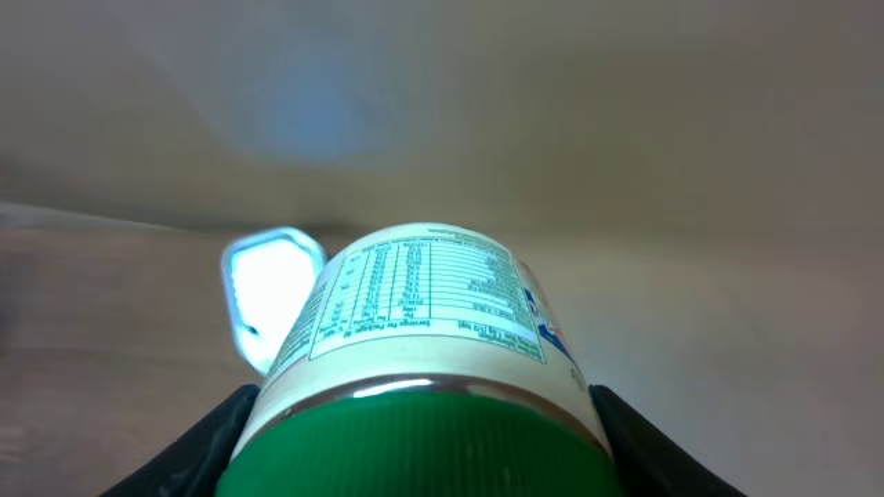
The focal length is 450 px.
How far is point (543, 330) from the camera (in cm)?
8.3
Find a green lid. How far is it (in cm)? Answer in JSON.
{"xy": [406, 442], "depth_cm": 5.7}
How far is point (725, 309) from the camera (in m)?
0.40
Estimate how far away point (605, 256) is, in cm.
45.1
